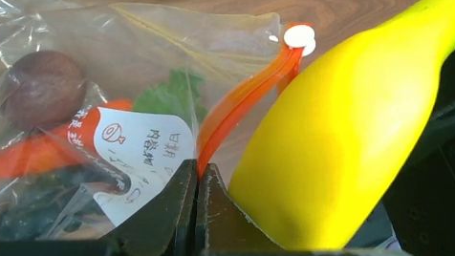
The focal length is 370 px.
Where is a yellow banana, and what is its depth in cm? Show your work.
Pixel: (335, 138)
Edge pixels: (310, 65), (417, 140)
Apparent size = √((417 - 310)² + (140 - 65)²) = 131 px
Physical size ≈ 3.2 cm
Depth = focal length × physical size / apparent size = 370 × 3.2 / 131 = 9.0 cm
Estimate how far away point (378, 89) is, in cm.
8.6
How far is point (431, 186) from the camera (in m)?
0.145
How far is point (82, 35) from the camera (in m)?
0.323
